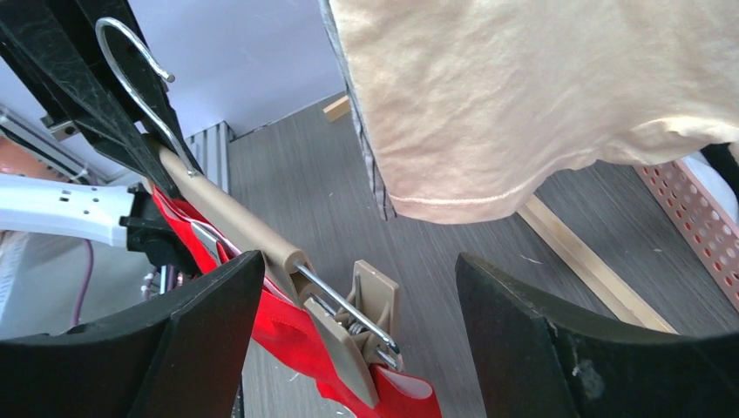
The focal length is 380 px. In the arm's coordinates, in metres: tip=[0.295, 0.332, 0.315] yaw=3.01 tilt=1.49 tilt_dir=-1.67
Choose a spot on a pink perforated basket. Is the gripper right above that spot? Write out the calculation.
Pink perforated basket: pixel (707, 226)
Where the gripper would land: (443, 391)
Error right in the image ~ 0.260 m
Error up in the image ~ 0.114 m
Image right, in the arm's axes = (cos(yaw), sin(yaw)) = (cos(3.01), sin(3.01)) = (-0.991, 0.131)
Image up, in the arm's axes = (-sin(yaw), cos(yaw)) = (-0.131, -0.991)
Move = error right * image right + error up * image up = 0.260 * (-0.991, 0.131) + 0.114 * (-0.131, -0.991) = (-0.273, -0.079) m
Target = tip + move = (0.295, 0.332) + (-0.273, -0.079) = (0.022, 0.253) m
Distance to move = sqrt((-0.273)**2 + (-0.079)**2) = 0.284 m
Lined up (within 0.02 m)? 0.284 >= 0.02, so no
